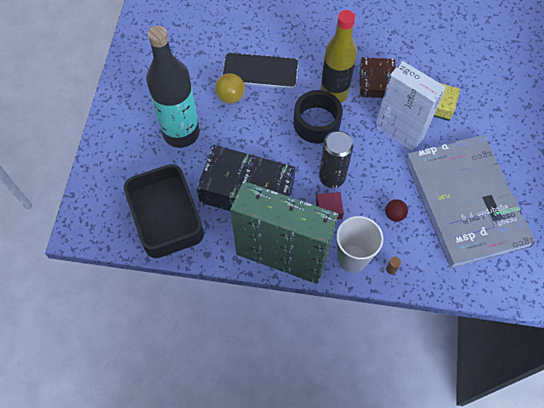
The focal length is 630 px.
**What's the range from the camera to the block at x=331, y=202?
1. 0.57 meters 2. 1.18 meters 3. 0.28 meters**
2. 1.18 meters

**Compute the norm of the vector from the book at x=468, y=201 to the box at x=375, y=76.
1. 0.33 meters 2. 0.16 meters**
1. 0.33 meters

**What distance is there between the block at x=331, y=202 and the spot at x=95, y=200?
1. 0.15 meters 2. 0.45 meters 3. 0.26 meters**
2. 0.45 meters

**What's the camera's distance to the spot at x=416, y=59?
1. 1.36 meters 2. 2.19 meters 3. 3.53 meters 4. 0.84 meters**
1. 1.36 meters

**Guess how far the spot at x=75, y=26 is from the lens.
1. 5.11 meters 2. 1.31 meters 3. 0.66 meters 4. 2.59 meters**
4. 2.59 meters

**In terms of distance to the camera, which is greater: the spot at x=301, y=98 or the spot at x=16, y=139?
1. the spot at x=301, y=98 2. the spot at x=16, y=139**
2. the spot at x=16, y=139

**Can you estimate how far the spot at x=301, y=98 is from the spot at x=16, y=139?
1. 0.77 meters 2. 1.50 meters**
2. 1.50 meters

